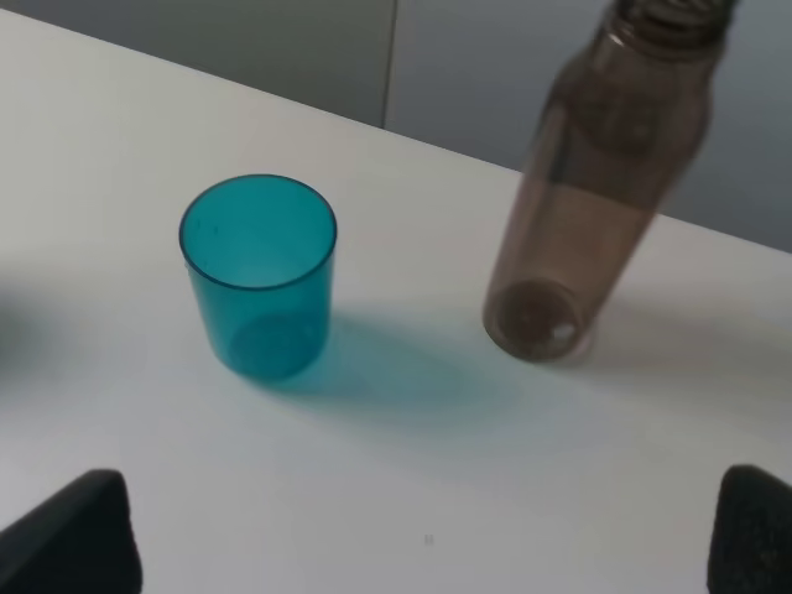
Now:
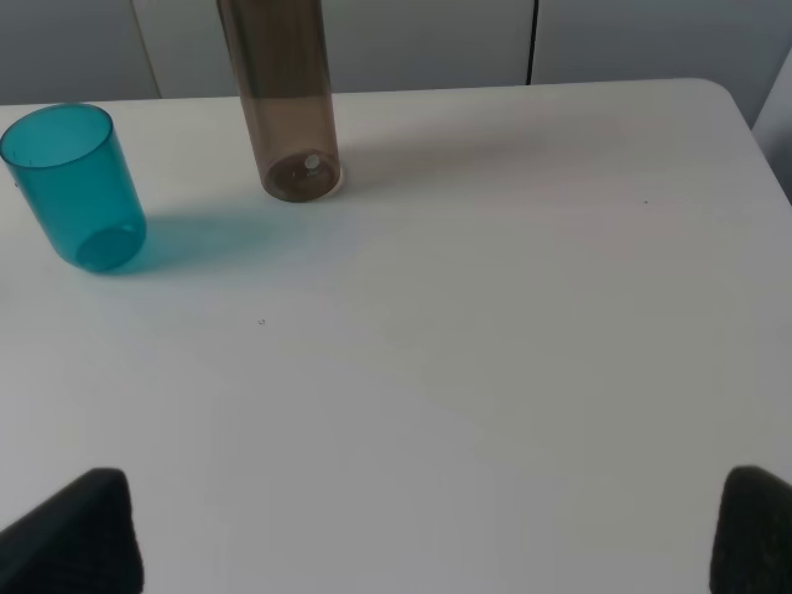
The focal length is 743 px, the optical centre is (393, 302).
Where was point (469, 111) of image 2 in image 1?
[771, 290]
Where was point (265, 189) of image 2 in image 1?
[483, 320]
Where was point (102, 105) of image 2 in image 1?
[315, 116]
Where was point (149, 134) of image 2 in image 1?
[360, 180]
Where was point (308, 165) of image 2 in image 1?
[552, 328]
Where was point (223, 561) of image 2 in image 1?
out of view
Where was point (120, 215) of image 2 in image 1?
[301, 331]
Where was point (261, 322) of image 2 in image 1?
[428, 543]
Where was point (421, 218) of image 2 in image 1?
[673, 447]
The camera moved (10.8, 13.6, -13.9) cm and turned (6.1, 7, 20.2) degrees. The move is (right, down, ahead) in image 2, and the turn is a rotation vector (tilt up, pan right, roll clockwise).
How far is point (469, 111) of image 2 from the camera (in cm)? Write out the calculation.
In image 1: (771, 290)
Lens distortion: small
Corrected for the turn = (771, 290) rotated by (-6.1, -7, -20.2) degrees = (651, 259)
Parallax in x = 651 - 469 = 182 px
Pixels from centre = 651 - 393 = 258 px
Depth = (focal length * move right - pixels from centre * move ahead) / parallax = (743 * 10.8 - 258 * (-13.9)) / 182 = (8024.4 - (-3586.2)) / 182 = 11610.6 / 182 = 63.8 cm
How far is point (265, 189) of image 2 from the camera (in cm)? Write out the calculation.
In image 1: (483, 320)
Lens distortion: small
Corrected for the turn = (483, 320) rotated by (-6.1, -7, -20.2) degrees = (408, 381)
Parallax in y = 381 - 189 = 192 px
Pixels from centre = 381 - 302 = 79 px
Depth = (focal length * move down - pixels from centre * move ahead) / parallax = (743 * 13.6 - 79 * (-13.9)) / 192 = (10104.8 - (-1098.1)) / 192 = 11202.9 / 192 = 58.3 cm
